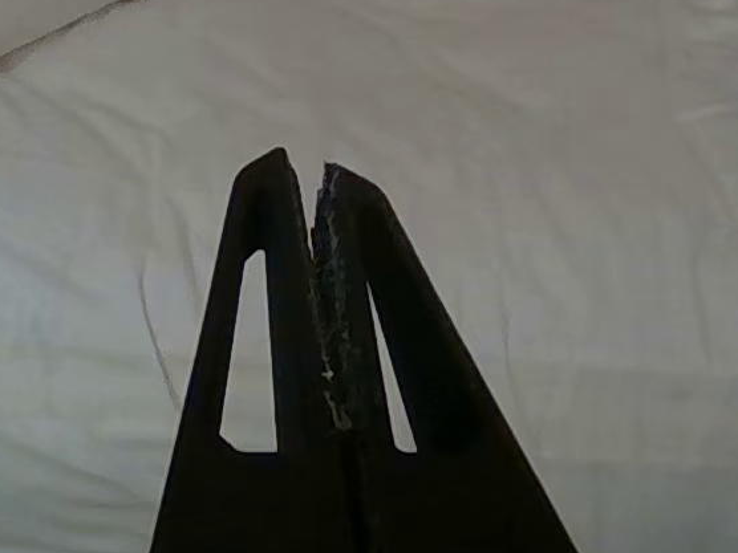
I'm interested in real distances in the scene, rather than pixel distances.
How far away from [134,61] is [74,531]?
0.897ft

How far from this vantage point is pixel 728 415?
43.5 cm

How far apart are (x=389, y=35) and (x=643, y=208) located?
0.194 metres

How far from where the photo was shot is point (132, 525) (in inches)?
17.68

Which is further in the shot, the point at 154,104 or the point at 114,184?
the point at 154,104

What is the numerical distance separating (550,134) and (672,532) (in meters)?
0.209

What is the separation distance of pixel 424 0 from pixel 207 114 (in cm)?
19.1

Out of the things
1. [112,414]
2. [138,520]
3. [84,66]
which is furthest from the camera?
[84,66]

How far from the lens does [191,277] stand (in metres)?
0.413

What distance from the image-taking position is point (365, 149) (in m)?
0.457

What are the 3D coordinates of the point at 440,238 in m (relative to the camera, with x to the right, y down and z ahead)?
(0.032, -0.019, 0.428)

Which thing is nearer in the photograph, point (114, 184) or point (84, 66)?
point (114, 184)

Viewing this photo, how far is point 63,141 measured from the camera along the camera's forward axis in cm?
44.9

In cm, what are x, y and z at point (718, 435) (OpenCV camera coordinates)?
(16.2, 7.4, 43.6)

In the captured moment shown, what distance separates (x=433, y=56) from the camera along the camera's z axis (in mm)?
527

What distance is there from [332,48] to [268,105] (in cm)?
7.4

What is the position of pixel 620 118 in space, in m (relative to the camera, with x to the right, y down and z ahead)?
(0.135, -0.088, 0.491)

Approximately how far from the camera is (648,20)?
56.1cm

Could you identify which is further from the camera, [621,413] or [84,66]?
[84,66]

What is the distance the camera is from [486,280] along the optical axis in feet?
1.378

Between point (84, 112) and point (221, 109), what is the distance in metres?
0.078

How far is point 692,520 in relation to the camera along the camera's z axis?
0.447 m

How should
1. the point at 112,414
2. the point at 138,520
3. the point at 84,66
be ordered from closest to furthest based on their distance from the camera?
the point at 112,414
the point at 138,520
the point at 84,66
